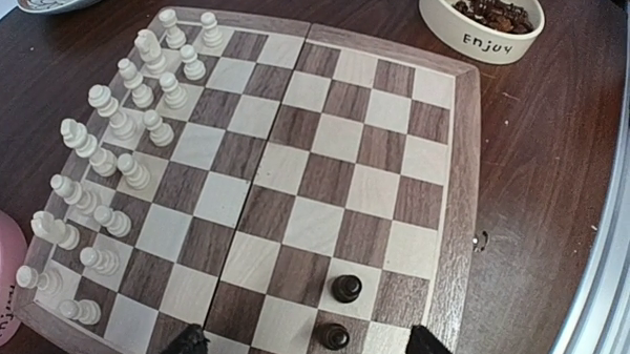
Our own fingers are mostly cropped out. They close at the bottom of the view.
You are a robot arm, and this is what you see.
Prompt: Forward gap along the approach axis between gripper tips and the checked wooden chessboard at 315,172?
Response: Roughly 5 in ahead of the tips.

